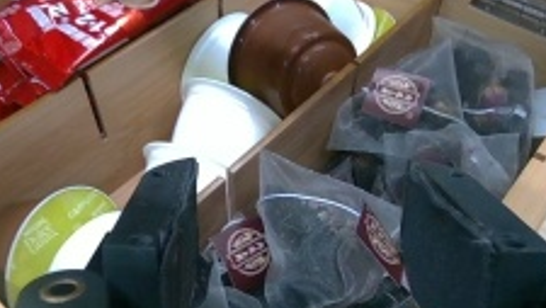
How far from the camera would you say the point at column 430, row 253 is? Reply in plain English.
The depth is 8.4 cm.
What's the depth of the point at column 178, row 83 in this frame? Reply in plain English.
Depth: 23.0 cm.
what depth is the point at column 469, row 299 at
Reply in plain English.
About 7.3 cm from the camera.
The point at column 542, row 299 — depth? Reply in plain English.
That's 7.0 cm.
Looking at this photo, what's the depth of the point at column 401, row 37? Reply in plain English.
Somewhere near 21.6 cm.
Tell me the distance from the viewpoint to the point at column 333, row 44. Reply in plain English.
It's roughly 19.8 cm from the lens.
